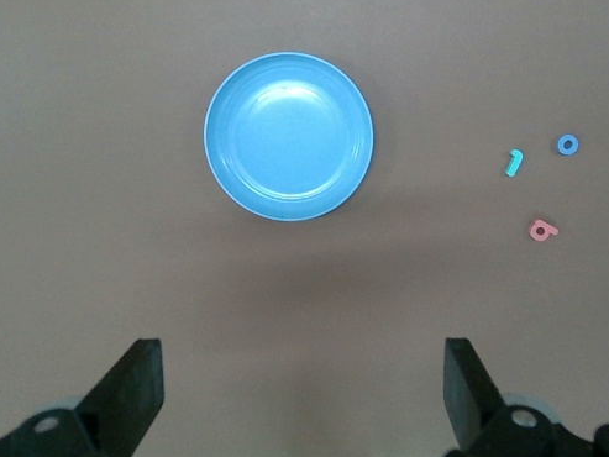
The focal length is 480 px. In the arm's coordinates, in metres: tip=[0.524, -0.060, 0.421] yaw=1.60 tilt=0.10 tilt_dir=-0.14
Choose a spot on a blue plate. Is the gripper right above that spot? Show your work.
Blue plate: pixel (288, 122)
Going straight down, the gripper lands at: (332, 156)
Offset right in the picture ≈ -0.052 m
Offset up in the picture ≈ 0.041 m
Picture right, in the arm's axes = (cos(yaw), sin(yaw)) = (cos(1.60), sin(1.60)) = (-0.029, 1.000)
Picture up, in the arm's axes = (-sin(yaw), cos(yaw)) = (-1.000, -0.029)
Move = offset right · picture right + offset up · picture up = -0.052 · (-0.029, 1.000) + 0.041 · (-1.000, -0.029) = (-0.039, -0.053) m
New position = tip + move = (0.524, -0.060) + (-0.039, -0.053) = (0.485, -0.113) m
Distance to move = √((-0.039)² + (-0.053)²) = 0.066 m
Lined up (within 0.02 m)? 0.066 ≥ 0.02, so no
